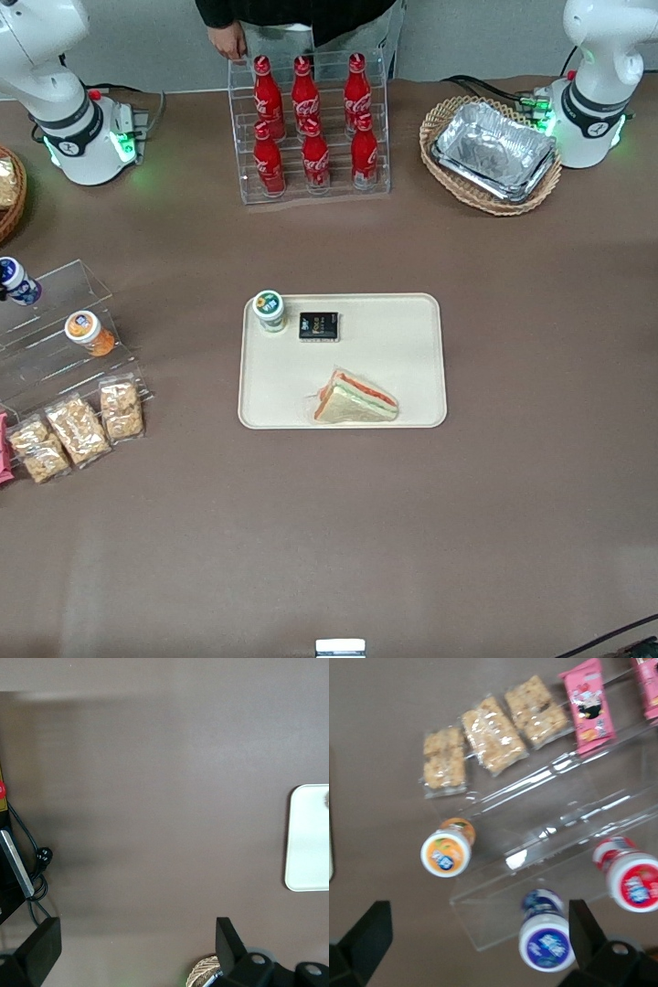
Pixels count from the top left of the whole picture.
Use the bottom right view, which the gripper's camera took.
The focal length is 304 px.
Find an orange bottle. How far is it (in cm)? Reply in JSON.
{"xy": [446, 848], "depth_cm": 35.0}
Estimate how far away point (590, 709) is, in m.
0.420
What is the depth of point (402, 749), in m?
0.505
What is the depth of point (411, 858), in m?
0.534
